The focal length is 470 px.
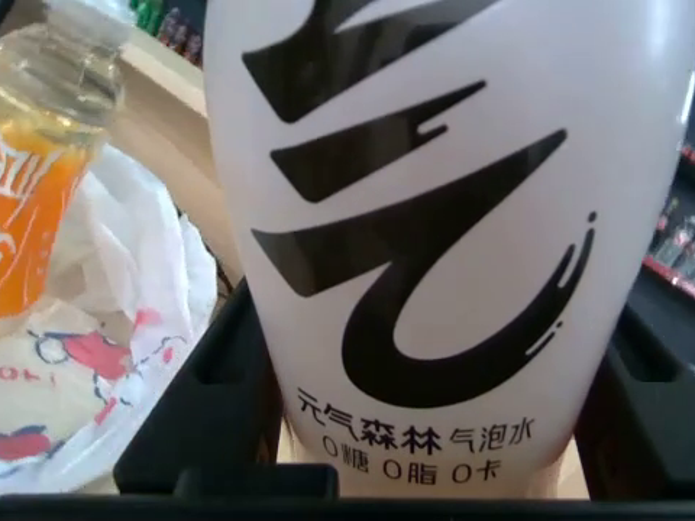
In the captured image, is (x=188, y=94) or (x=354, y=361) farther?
(x=188, y=94)

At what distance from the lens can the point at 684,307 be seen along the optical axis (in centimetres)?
173.4

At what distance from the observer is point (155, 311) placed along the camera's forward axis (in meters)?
0.37

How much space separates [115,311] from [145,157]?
30.2 centimetres

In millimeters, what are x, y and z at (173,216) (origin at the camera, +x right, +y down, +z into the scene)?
(-135, -34, 383)

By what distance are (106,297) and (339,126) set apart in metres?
0.39

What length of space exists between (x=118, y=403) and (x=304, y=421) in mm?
234

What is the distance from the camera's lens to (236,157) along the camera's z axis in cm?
6.2

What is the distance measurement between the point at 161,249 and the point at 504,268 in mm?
359

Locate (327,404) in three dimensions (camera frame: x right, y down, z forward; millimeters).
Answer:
(-3, 23, 76)

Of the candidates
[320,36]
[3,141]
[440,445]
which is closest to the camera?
[320,36]

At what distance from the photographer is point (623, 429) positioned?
72 millimetres

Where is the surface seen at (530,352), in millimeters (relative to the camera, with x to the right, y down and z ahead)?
(26, 13, 65)

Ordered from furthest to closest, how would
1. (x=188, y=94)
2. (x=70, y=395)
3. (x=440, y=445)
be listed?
(x=188, y=94)
(x=70, y=395)
(x=440, y=445)

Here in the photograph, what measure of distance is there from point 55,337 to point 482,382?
0.37m

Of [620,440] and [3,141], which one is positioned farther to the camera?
[3,141]

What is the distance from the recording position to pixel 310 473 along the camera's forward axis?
6.4 centimetres

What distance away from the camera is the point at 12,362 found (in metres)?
0.32

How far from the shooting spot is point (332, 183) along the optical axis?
0.184 ft

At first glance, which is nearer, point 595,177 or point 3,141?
point 595,177

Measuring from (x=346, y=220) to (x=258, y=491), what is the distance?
3.7cm

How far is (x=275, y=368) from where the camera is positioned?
0.09m

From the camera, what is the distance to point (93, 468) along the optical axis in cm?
24.6
